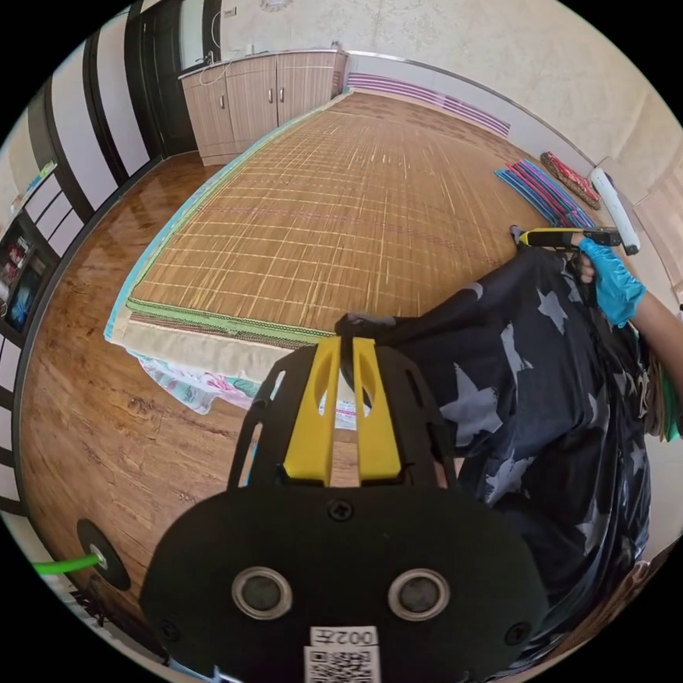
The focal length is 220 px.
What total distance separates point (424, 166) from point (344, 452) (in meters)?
1.264

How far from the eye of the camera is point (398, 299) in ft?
1.112

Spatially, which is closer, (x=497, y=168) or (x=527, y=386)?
(x=527, y=386)

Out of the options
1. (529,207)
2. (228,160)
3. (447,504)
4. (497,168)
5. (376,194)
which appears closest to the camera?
(447,504)

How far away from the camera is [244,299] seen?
0.320 meters

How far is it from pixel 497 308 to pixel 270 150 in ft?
2.734

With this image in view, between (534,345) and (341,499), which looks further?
(534,345)

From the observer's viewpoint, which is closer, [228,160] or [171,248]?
[171,248]

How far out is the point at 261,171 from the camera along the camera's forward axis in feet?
1.624

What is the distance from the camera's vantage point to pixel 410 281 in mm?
357

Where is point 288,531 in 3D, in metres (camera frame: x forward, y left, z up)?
(0.042, 0.013, -0.047)

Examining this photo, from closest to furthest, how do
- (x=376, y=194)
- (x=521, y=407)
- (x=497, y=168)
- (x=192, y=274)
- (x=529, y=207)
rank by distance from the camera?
(x=521, y=407), (x=192, y=274), (x=376, y=194), (x=529, y=207), (x=497, y=168)

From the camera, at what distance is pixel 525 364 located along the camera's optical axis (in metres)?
0.282

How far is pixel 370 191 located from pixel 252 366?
495 millimetres

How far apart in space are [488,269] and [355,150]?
2.024ft

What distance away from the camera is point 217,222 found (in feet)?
1.290

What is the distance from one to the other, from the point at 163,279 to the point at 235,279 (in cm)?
16.4

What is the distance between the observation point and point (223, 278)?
33.3cm

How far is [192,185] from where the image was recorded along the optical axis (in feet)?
5.913

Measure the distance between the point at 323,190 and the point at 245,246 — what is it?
252mm

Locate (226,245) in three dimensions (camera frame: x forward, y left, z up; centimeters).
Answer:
(36.6, 22.2, 18.3)

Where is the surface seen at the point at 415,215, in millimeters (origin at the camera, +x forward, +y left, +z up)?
(448, -173, 295)

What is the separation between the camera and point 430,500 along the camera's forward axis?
0.155ft
